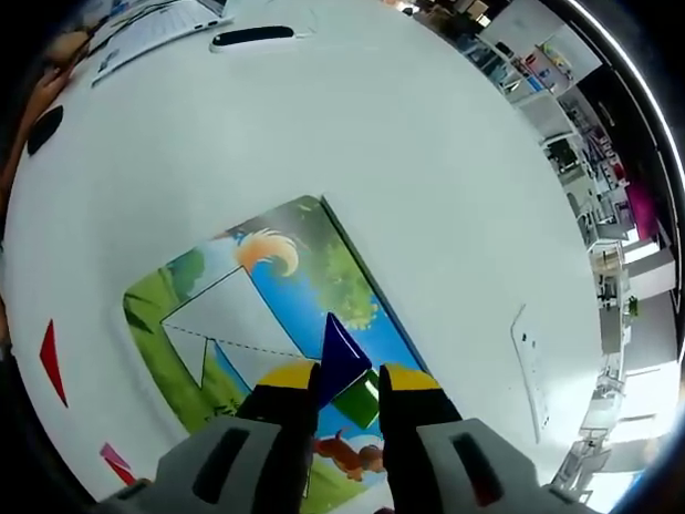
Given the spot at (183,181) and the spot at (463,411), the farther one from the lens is the spot at (463,411).
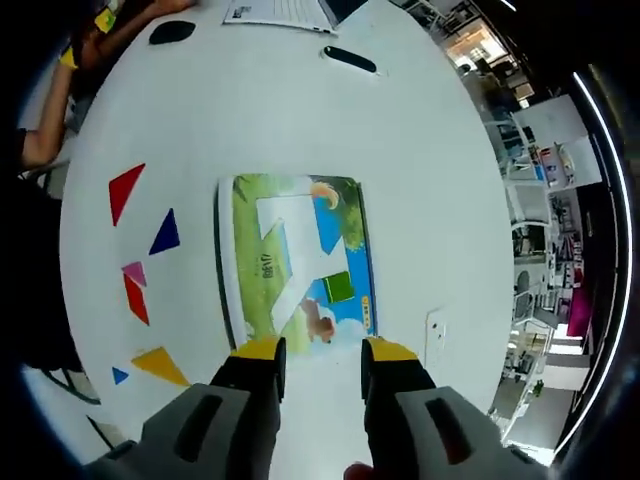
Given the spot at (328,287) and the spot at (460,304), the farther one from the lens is the spot at (460,304).
